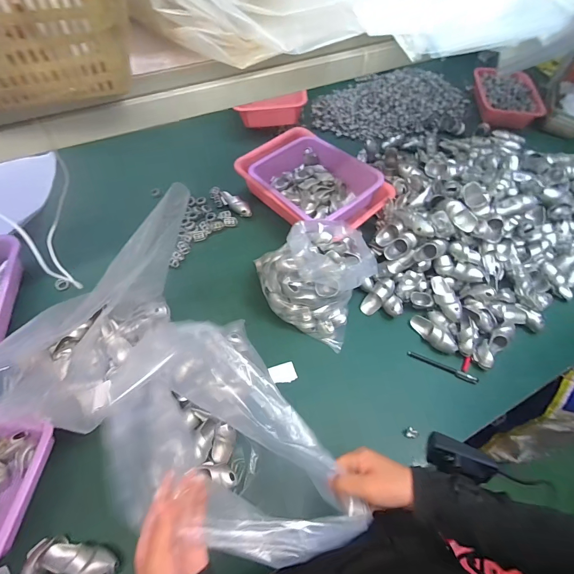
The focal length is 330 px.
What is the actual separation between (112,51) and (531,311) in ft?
2.783

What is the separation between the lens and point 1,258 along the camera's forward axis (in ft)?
2.327

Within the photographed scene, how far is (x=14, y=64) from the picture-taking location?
25.7 cm

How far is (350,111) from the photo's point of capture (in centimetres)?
106.6

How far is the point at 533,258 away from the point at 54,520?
1054mm

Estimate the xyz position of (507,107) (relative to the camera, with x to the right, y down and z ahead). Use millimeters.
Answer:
(722, -589, 1099)

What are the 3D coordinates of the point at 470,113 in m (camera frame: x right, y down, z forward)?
(0.634, -0.601, 1.158)

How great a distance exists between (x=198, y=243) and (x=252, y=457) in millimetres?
488

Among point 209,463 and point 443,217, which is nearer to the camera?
point 209,463

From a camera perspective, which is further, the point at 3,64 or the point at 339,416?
the point at 339,416

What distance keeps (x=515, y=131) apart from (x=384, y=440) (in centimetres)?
109.3

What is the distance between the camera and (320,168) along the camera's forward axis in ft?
2.916

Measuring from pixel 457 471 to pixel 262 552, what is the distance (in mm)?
218

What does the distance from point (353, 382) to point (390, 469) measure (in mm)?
399

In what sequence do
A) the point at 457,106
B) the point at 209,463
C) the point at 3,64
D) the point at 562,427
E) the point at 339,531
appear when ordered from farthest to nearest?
the point at 457,106
the point at 562,427
the point at 209,463
the point at 339,531
the point at 3,64

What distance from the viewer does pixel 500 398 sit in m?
0.682

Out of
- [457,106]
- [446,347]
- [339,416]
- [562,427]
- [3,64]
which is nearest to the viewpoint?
[3,64]

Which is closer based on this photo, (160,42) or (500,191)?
(160,42)

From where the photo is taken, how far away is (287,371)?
66.7 cm

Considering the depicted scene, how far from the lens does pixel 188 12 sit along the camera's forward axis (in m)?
0.321

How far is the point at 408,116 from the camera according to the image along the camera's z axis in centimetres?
107.7

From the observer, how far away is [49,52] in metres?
0.259

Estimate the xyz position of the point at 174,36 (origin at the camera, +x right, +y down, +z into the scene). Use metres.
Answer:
(-0.115, -0.256, 0.343)
